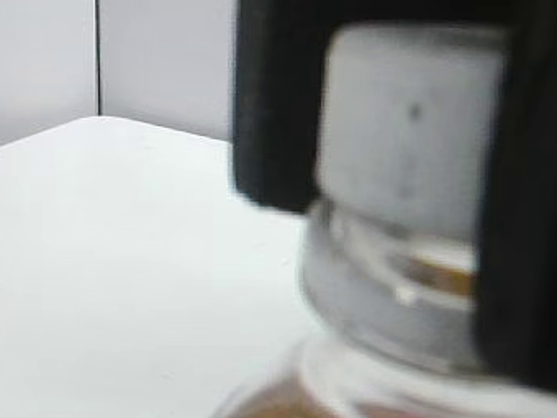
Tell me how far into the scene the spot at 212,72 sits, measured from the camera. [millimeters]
approx. 708 mm
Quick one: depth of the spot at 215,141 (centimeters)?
approx. 70.2 cm
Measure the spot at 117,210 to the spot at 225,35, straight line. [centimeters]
approx. 20.9 cm
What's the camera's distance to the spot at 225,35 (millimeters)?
approx. 691 mm
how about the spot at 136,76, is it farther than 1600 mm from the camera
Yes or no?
no
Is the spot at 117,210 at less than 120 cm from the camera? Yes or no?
yes
